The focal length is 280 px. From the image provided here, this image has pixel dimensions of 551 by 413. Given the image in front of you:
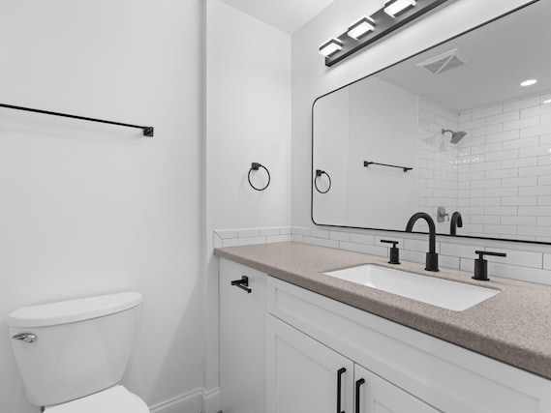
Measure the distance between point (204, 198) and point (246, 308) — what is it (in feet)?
2.23

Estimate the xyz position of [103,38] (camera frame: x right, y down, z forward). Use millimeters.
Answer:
(-854, -836, 1414)

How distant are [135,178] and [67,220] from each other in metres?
0.36

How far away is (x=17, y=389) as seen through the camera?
122 cm

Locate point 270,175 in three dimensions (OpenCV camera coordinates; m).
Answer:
(-0.03, -0.21, 1.96)

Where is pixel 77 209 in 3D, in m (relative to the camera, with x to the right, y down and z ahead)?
(-0.93, 0.01, 1.35)

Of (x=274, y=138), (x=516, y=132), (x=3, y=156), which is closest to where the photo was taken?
(x=516, y=132)

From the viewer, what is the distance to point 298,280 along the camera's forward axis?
1.04 metres

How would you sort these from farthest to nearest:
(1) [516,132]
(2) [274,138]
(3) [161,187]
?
1. (2) [274,138]
2. (3) [161,187]
3. (1) [516,132]

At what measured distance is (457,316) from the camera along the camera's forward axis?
0.66 metres

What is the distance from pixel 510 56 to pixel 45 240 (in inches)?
80.3

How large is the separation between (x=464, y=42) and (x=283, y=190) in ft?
4.15

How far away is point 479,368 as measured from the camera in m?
0.58

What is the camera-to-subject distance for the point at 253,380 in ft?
4.37

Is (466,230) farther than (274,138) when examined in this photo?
No

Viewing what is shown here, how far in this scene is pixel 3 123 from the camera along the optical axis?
1.20m

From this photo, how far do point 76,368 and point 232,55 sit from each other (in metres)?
1.80

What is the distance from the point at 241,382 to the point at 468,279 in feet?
3.77

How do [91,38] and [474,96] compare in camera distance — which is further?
[91,38]

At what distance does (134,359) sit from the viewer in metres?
1.49

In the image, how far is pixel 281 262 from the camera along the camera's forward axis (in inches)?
49.8

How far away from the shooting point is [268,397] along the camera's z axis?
3.95 feet

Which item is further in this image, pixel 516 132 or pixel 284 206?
pixel 284 206
